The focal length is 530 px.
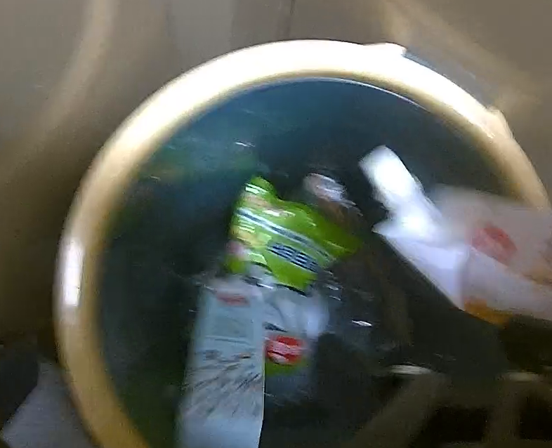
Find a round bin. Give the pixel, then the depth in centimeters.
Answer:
(83, 251), 25.7 centimeters

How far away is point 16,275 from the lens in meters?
0.279

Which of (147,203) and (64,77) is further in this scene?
(147,203)

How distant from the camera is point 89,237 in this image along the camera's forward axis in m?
0.259

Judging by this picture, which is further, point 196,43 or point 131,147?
point 196,43

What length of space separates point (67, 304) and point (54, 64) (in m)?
0.122

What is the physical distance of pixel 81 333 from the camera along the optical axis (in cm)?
24.9

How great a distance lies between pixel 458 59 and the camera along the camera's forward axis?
0.975ft

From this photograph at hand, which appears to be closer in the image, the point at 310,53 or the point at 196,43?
the point at 310,53

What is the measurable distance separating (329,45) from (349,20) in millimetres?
42

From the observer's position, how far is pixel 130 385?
10.77 inches

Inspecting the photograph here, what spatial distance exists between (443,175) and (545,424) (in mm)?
281

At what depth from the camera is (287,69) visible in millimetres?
292

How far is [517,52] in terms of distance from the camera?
26.3 centimetres

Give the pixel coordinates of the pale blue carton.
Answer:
(223, 378)

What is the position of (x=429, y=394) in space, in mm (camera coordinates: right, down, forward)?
(30, 31, 92)

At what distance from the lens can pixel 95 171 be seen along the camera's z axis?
26.5 centimetres

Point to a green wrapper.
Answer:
(279, 230)

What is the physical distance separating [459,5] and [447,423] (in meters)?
0.240

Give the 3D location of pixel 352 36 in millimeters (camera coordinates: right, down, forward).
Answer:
(54, -124, 334)
